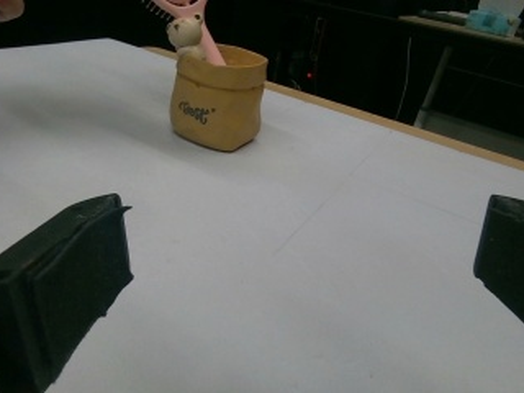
Input: Is the width of the small tan pouch-shaped holder seen at (216, 90) over 200 mm?
Output: No.
Input: When the small tan pouch-shaped holder seen at (216, 90) is moved to the little white bear, is the motion up or down in the image?
Output: Up.
